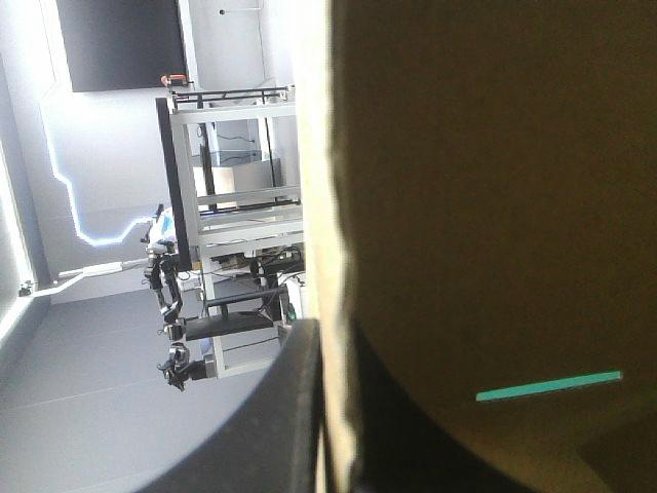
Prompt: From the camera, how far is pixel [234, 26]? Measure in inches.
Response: 177 inches

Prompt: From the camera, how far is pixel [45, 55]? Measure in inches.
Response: 157 inches

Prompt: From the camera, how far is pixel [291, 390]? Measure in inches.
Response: 3 inches

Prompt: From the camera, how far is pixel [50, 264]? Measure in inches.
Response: 169 inches

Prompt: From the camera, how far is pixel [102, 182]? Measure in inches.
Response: 169 inches

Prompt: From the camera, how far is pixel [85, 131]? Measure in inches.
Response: 165 inches

